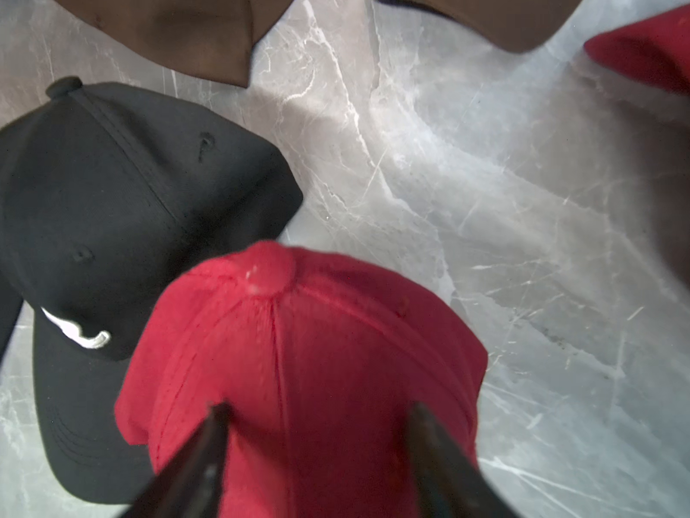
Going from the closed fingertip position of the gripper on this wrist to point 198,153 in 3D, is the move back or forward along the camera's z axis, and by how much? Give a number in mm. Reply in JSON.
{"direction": "forward", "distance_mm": 33}

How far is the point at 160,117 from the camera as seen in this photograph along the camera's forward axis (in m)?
0.13

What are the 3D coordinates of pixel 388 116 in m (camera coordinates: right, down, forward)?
(0.031, -0.099, 0.219)

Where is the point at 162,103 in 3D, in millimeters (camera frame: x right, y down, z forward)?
(-89, -70, 131)

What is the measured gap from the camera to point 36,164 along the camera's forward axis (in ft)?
0.37

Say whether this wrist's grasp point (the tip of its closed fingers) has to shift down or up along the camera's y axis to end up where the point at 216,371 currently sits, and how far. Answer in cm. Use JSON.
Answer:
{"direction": "up", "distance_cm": 2.0}

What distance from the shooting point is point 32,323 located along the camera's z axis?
0.20 metres

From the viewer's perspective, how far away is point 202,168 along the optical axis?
128 mm

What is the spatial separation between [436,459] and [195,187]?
5.05 inches

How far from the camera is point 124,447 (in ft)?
0.56

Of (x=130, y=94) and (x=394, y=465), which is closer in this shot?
(x=394, y=465)

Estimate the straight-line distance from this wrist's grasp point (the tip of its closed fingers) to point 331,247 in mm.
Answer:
121

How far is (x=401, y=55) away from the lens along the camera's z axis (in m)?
0.23

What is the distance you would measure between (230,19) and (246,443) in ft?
0.87

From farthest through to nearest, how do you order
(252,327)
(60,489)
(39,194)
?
(60,489) → (39,194) → (252,327)

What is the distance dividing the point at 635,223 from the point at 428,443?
0.696 feet

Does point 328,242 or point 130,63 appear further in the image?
point 130,63

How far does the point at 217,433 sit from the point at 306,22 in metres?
0.28

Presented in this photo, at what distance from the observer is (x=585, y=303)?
18.9 cm

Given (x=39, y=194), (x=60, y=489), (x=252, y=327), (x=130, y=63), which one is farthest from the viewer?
(x=130, y=63)

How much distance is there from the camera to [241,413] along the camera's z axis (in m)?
0.07

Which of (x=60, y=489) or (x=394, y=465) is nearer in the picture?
(x=394, y=465)

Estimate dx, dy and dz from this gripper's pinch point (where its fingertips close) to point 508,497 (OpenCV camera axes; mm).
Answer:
(98, 75, 78)

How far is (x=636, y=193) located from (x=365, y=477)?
0.23 meters

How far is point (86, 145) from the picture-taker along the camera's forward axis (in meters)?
0.12

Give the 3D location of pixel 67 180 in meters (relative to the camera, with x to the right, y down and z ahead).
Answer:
(-0.120, -0.032, 0.114)

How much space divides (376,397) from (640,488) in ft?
0.62
